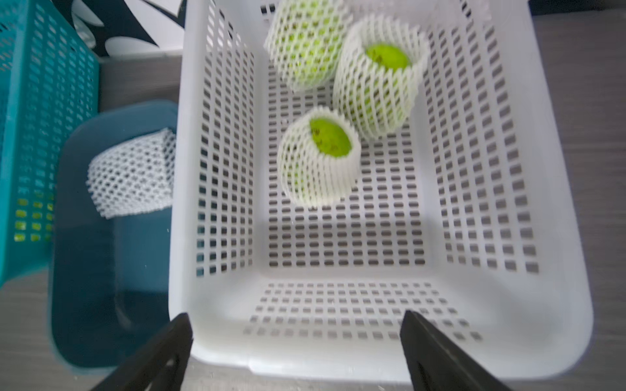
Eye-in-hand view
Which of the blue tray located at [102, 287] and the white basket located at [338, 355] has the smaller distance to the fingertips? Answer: the white basket
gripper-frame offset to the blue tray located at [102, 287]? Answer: left 23.2 cm, down 11.2 cm, forward 11.8 cm
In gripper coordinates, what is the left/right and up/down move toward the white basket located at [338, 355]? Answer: right 2.3 cm, down 5.8 cm
